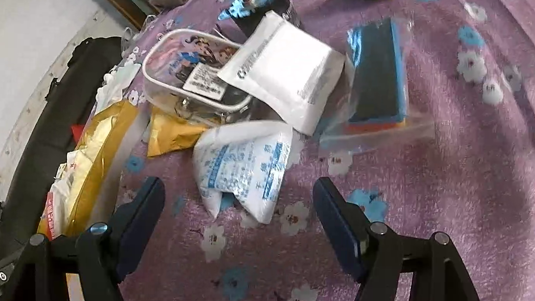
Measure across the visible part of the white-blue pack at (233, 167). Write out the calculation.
Real span: about 5.9 cm
Edge pixels: (192, 162), (284, 174)
Apparent span = sqrt((284 - 192)^2 + (174 - 162)^2) = 93 px
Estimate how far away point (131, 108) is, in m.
0.273
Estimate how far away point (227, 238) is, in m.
0.135
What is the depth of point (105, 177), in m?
0.219
